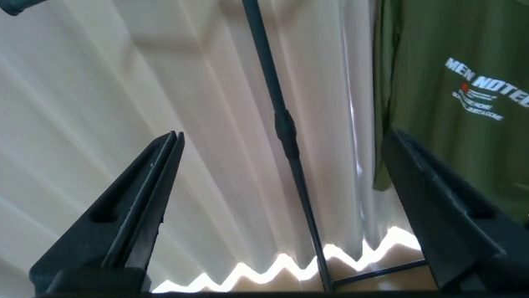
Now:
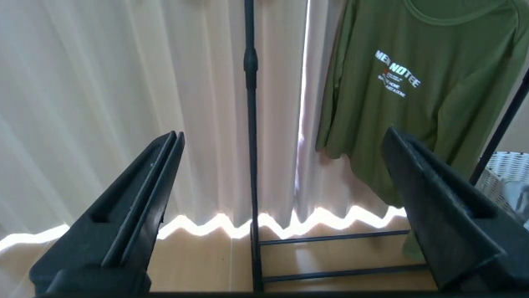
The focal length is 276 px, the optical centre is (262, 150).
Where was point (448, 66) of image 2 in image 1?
out of view
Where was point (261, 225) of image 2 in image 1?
[328, 258]
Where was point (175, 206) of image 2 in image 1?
[231, 255]
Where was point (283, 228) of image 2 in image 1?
[356, 259]
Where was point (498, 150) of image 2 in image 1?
out of view
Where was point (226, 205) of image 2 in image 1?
[285, 246]
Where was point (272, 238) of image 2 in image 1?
[347, 273]
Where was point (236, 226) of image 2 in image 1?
[302, 267]
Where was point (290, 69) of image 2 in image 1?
[328, 101]
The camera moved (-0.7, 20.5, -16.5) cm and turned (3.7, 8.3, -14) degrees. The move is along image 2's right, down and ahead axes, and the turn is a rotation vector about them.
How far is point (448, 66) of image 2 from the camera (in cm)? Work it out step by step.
Match in image 1: out of view, so can't triangulate
Estimated depth: about 58.4 cm
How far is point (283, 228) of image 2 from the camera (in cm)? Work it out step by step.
Match in image 1: (356, 259)
Lens distortion: small
Corrected for the turn = (356, 259) rotated by (-3.7, -8.3, 14) degrees = (285, 291)
Shift in y = 291 - 228 = 63 px
Pixels from centre = 291 - 150 = 141 px
Depth = (focal length * move down - pixels from centre * move ahead) / shift = (276 * 20.5 - 141 * (-16.5)) / 63 = (5658 - (-2326.5)) / 63 = 7984.5 / 63 = 126.7 cm
